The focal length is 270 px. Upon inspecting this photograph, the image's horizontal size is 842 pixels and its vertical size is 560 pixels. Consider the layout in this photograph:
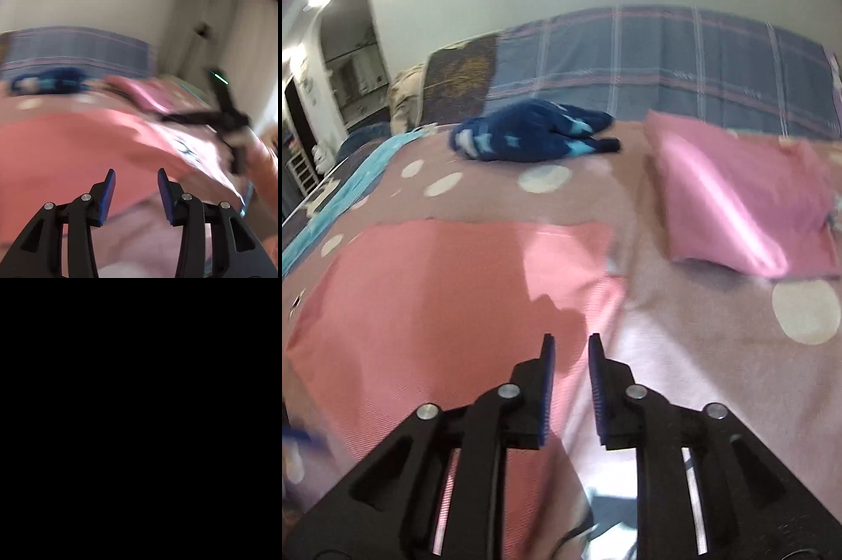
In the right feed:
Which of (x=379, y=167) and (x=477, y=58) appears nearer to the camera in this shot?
(x=379, y=167)

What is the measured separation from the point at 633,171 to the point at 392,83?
1673mm

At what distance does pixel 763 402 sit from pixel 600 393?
0.403ft

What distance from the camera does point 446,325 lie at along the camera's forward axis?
0.20 m

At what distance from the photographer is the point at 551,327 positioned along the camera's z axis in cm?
18.3

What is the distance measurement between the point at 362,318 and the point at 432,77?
4.429 feet

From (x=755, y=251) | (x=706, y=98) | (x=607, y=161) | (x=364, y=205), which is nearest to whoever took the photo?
(x=755, y=251)

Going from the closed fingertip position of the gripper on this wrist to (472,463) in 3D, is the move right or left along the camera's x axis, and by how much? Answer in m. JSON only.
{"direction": "left", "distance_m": 0.026}

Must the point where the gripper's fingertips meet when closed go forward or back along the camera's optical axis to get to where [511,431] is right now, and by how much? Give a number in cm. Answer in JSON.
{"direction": "back", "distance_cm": 6.4}

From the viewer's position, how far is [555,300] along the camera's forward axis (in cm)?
19.7

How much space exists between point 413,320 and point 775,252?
0.32 m

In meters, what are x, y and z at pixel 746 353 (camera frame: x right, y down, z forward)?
(0.122, 0.050, 0.140)

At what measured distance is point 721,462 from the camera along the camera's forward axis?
45mm

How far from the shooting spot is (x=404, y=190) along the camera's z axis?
1.486 feet

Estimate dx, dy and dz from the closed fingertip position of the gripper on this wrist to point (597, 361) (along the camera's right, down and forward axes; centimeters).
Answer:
(0.9, -0.2, -3.2)

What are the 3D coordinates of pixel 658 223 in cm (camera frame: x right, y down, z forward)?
(9.3, -5.4, 23.9)

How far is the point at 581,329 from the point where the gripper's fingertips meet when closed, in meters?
0.05

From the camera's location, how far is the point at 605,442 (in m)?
0.07

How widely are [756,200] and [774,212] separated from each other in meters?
0.02

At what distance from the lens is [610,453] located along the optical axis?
0.419 ft

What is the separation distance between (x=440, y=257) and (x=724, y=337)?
0.908 feet

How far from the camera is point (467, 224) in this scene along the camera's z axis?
0.973 ft

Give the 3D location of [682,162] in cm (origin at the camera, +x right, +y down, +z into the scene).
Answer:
(10.9, -10.7, 20.5)

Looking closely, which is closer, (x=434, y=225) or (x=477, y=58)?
(x=434, y=225)

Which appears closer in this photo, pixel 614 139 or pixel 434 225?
pixel 434 225

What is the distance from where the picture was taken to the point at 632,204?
0.870 feet

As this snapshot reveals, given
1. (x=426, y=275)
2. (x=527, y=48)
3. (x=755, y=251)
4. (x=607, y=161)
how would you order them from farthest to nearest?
(x=527, y=48)
(x=607, y=161)
(x=426, y=275)
(x=755, y=251)
